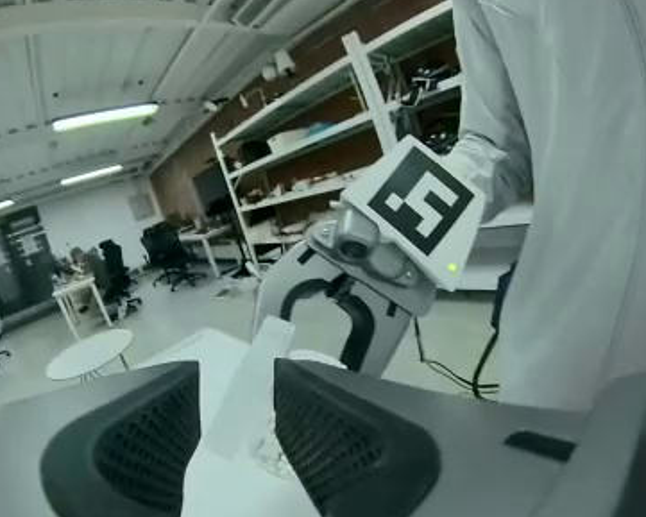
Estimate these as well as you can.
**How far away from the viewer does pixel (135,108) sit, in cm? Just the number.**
235.1

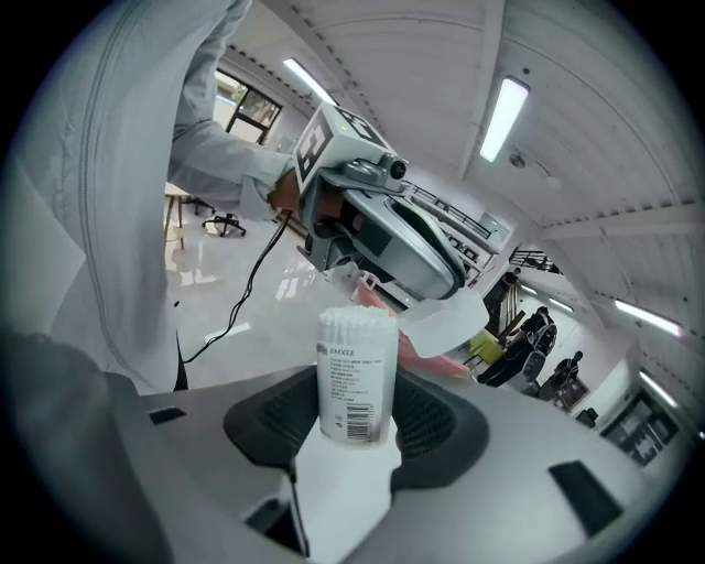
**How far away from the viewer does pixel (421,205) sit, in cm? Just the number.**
299.3

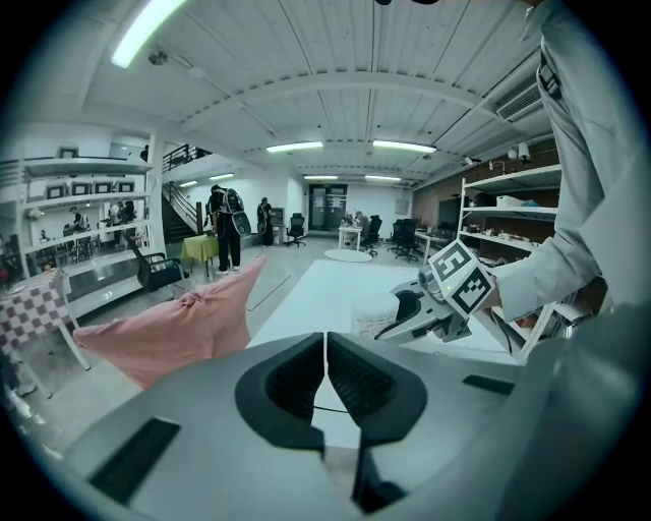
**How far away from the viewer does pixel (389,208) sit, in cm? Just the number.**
522.3

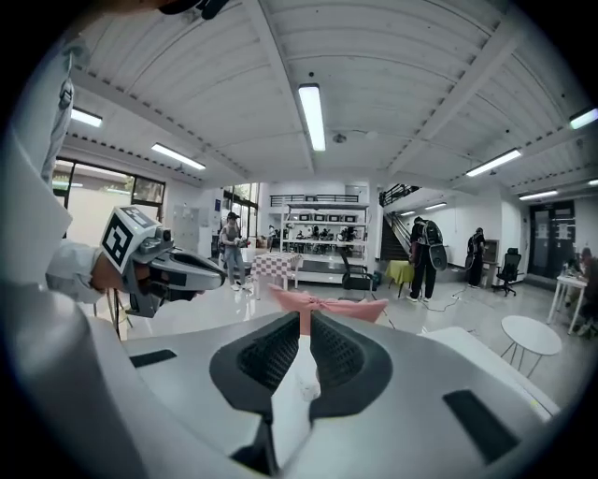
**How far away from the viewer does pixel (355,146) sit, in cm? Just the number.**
242.7

